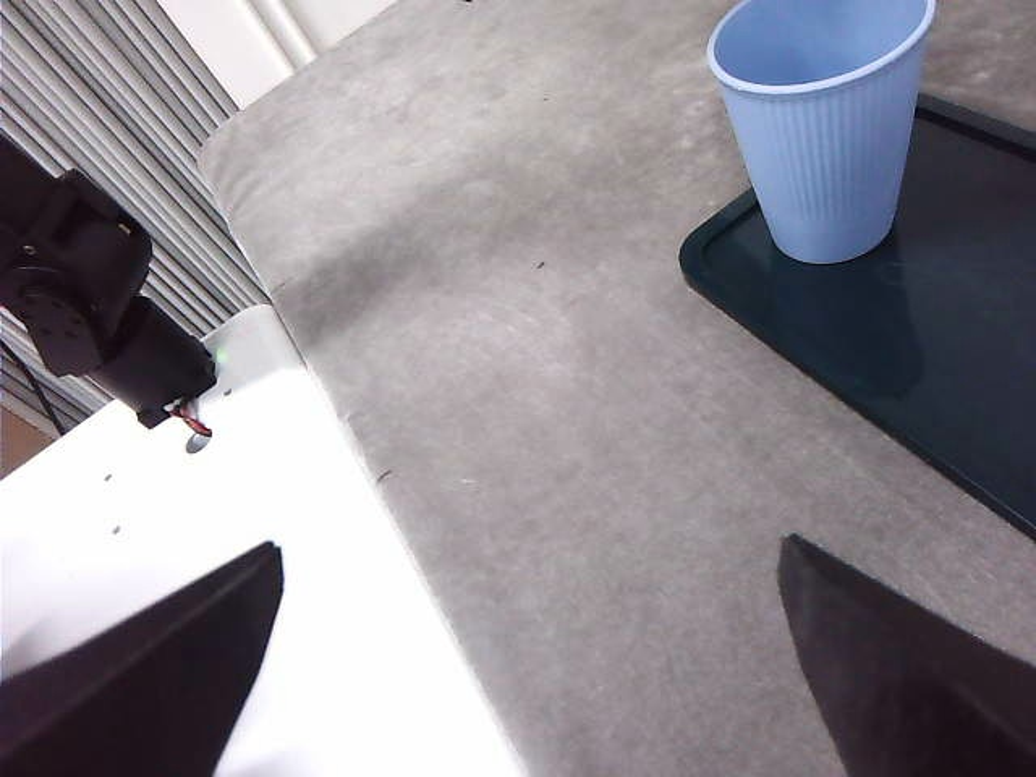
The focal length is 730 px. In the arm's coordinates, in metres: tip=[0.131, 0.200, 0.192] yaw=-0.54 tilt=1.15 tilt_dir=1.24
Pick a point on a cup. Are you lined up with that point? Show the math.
Cup: pixel (826, 198)
Going straight down, the gripper lands: below the image
Gap right in the image: about 0.087 m
Gap up in the image: about 0.213 m
Image right, in the arm's axes = (cos(yaw), sin(yaw)) = (cos(-0.54), sin(-0.54)) = (0.858, -0.514)
Image up, in the arm's axes = (-sin(yaw), cos(yaw)) = (0.514, 0.858)
Move = gap right * image right + gap up * image up = 0.087 * (0.858, -0.514) + 0.213 * (0.514, 0.858) = (0.184, 0.138) m
Target = tip + move = (0.131, 0.200) + (0.184, 0.138) = (0.315, 0.338) m
Length of the move = sqrt(0.184^2 + 0.138^2) = 0.230 m
Lined up (within 0.02 m)? 0.230 >= 0.02, so no
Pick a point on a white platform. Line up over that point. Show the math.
White platform: pixel (117, 517)
Going straight down, the gripper lands: below the image
Gap right in the image: about -0.349 m
Gap up in the image: about 0.181 m
Image right, in the arm's axes = (cos(yaw), sin(yaw)) = (cos(-0.54), sin(-0.54)) = (0.858, -0.514)
Image up, in the arm's axes = (-sin(yaw), cos(yaw)) = (0.514, 0.858)
Move = gap right * image right + gap up * image up = -0.349 * (0.858, -0.514) + 0.181 * (0.514, 0.858) = (-0.206, 0.335) m
Target = tip + move = (0.131, 0.200) + (-0.206, 0.335) = (-0.075, 0.535) m
Length of the move = sqrt((-0.206)^2 + 0.335^2) = 0.393 m
Lined up before moving (within 0.02 m)? 0.393 >= 0.02, so no
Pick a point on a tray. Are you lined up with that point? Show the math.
Tray: pixel (918, 327)
Going straight down, the gripper lands: below the image
Gap right in the image: about 0.110 m
Gap up in the image: about 0.173 m
Image right, in the arm's axes = (cos(yaw), sin(yaw)) = (cos(-0.54), sin(-0.54)) = (0.858, -0.514)
Image up, in the arm's axes = (-sin(yaw), cos(yaw)) = (0.514, 0.858)
Move = gap right * image right + gap up * image up = 0.110 * (0.858, -0.514) + 0.173 * (0.514, 0.858) = (0.183, 0.092) m
Target = tip + move = (0.131, 0.200) + (0.183, 0.092) = (0.314, 0.292) m
Length of the move = sqrt(0.183^2 + 0.092^2) = 0.205 m
Lined up (within 0.02 m)? 0.205 >= 0.02, so no
